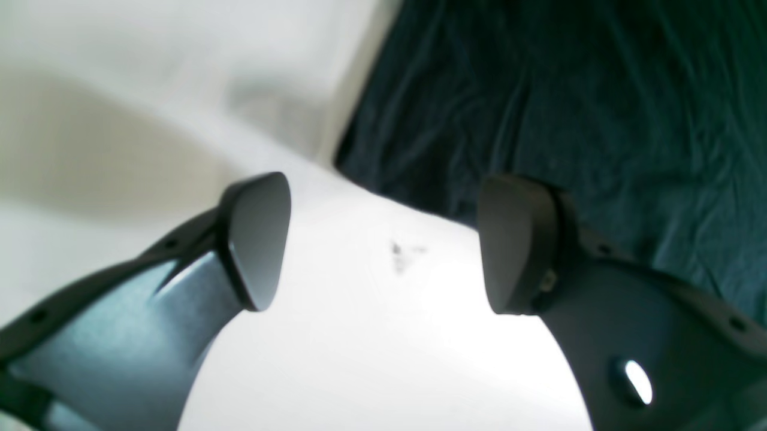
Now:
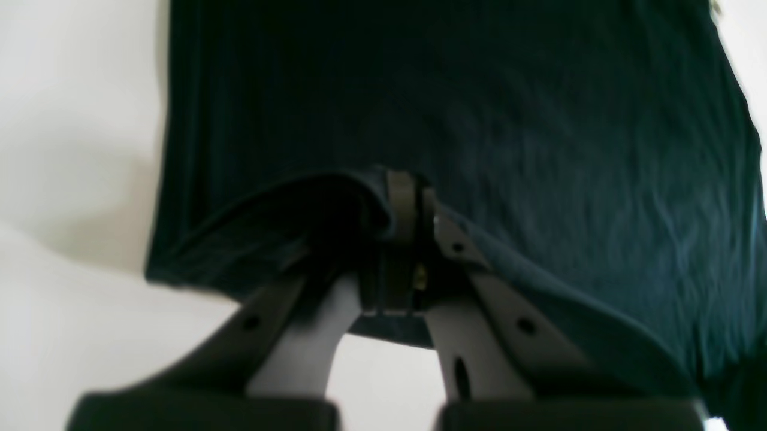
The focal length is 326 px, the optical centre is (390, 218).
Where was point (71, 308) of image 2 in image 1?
[206, 19]
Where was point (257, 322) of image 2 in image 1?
on the gripper
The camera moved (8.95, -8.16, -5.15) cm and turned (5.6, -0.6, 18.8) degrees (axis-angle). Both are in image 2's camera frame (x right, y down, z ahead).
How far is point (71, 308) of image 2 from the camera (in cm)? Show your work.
Match in image 1: (206, 19)
Lens distortion: small
With the camera's turn undone = (206, 19) rotated by (-5.6, 0.6, -18.8) degrees = (172, 125)
Disparity in y = 125 − 308 = -183 px
Pixels from centre = 125 − 218 = -93 px
Depth = (focal length × move down − pixels from centre × move ahead) ÷ disparity = (326 × (-8.16) − (-93) × (-5.15)) ÷ (-183) = (-2660.16 − 478.95) ÷ (-183) = -3139.11 ÷ (-183) = 17.2 cm
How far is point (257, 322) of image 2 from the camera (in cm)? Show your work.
Match in image 1: it moves with the camera, so can't triangulate
Estimated depth ≈ 6.2 cm
